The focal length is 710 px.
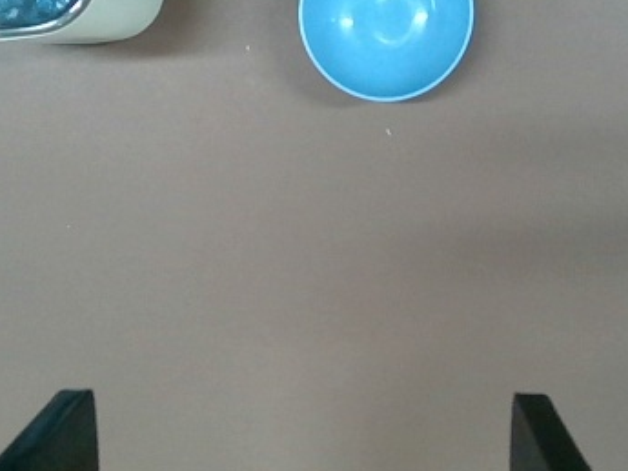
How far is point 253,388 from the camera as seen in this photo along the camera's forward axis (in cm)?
67.2

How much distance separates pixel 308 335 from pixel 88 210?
22.7 centimetres

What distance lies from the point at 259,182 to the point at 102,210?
0.467 ft

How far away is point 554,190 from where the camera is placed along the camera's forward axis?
0.61m

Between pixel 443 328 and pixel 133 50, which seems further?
pixel 443 328

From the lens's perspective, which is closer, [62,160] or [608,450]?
[62,160]

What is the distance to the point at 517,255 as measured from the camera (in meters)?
0.62

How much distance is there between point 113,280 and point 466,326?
0.32 meters

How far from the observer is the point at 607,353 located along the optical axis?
2.108 ft

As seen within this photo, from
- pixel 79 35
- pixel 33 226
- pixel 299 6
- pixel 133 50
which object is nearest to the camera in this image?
pixel 79 35

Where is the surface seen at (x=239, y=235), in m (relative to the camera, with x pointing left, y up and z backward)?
(0.066, 0.001, -0.635)

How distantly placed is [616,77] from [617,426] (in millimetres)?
324

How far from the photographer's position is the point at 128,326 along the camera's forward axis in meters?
0.66

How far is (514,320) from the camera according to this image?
25.19 inches

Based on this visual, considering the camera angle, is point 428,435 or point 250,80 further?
point 428,435

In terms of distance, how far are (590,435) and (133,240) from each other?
458 mm

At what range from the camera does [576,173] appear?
60.2 centimetres

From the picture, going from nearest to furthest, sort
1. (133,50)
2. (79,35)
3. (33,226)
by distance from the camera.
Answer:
(79,35) → (133,50) → (33,226)

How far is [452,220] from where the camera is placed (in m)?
0.62

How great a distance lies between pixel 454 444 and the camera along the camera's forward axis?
0.68m

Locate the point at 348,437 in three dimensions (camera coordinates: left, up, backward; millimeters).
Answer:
(-33, -188, -679)

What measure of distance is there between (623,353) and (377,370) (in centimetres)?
22.5

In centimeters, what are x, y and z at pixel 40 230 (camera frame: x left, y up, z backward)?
(24.4, 0.6, -64.5)
